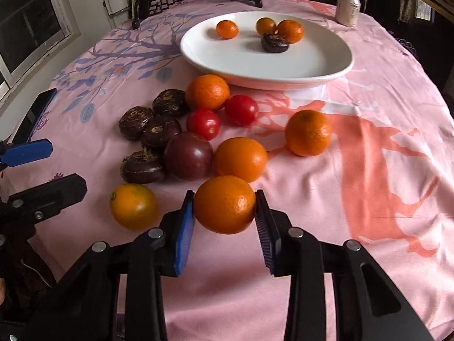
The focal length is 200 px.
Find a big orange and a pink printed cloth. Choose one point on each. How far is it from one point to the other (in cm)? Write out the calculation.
Big orange: at (224, 202), depth ≈ 10.0 cm
Pink printed cloth: at (391, 185), depth ≈ 13.3 cm
Gap in the image plane ≈ 15.5 cm
Depth gap = 13.3 - 10.0 = 3.3 cm
Straight-line distance = √(gap in the image plane² + depth gap²) = √(15.5² + 3.3²) = 15.8 cm
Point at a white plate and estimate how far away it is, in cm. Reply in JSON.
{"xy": [320, 57], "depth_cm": 25.3}
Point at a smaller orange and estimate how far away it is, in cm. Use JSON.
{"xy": [308, 132], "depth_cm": 14.3}
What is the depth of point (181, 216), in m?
0.092
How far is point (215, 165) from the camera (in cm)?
14.8
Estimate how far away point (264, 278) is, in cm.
10.5
